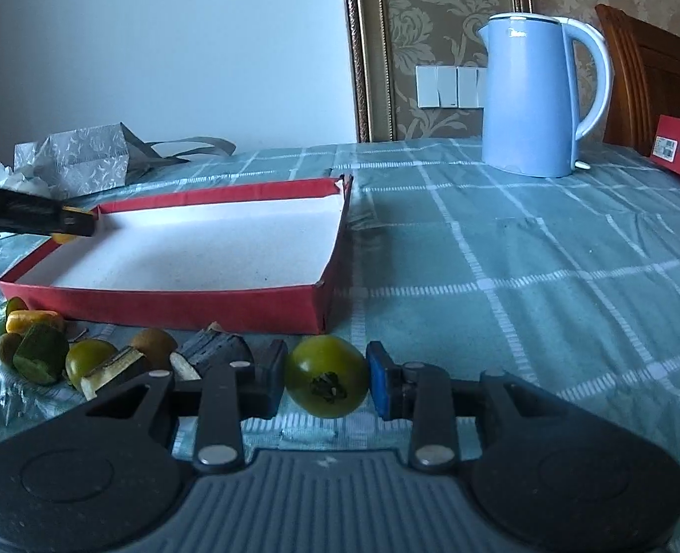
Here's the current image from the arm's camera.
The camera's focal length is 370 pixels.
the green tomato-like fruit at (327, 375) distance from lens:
120 millimetres
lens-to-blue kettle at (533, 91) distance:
404 millimetres
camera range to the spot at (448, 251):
291 millimetres
